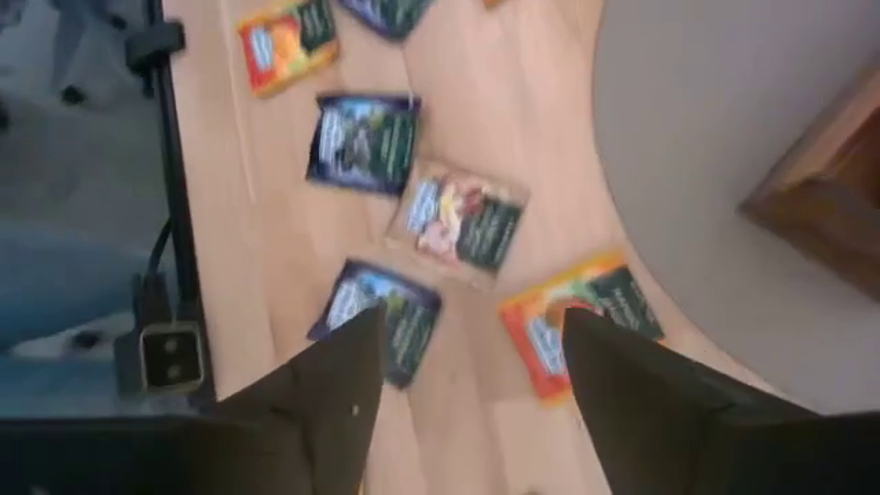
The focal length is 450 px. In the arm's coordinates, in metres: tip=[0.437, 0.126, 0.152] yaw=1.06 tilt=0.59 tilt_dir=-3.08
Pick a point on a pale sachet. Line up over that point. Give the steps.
Pale sachet: pixel (465, 222)
Where the gripper would land: (544, 315)
Gap right in the picture ~ -0.045 m
Gap up in the picture ~ 0.056 m
Picture right, in the arm's axes = (cos(yaw), sin(yaw)) = (cos(1.06), sin(1.06)) = (0.489, 0.872)
Picture up, in the arm's axes = (-sin(yaw), cos(yaw)) = (-0.872, 0.489)
Move = gap right * picture right + gap up * picture up = -0.045 * (0.489, 0.872) + 0.056 * (-0.872, 0.489) = (-0.071, -0.012) m
Target = tip + move = (0.437, 0.126) + (-0.071, -0.012) = (0.366, 0.114) m
Distance to move = sqrt((-0.071)**2 + (-0.012)**2) = 0.072 m
Lined up before the move (within 0.02 m)? 0.072 >= 0.02, so no
